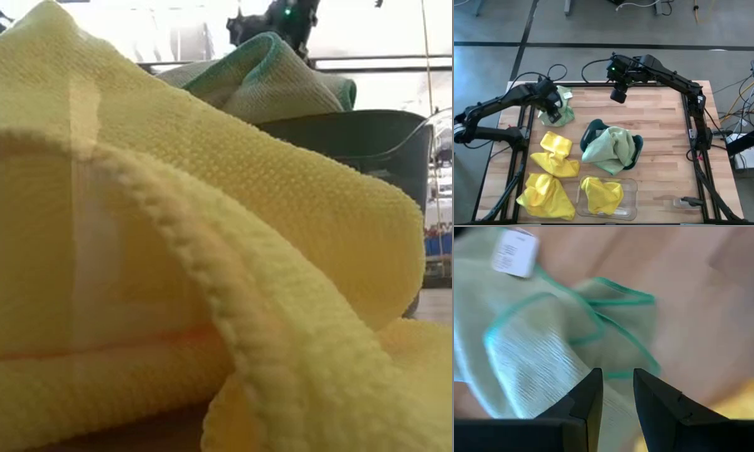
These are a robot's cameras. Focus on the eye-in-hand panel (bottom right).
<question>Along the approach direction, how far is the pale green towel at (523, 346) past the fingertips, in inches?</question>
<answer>Approx. 1.5 in.</answer>
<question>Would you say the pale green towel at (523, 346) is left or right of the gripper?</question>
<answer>My answer: left.</answer>
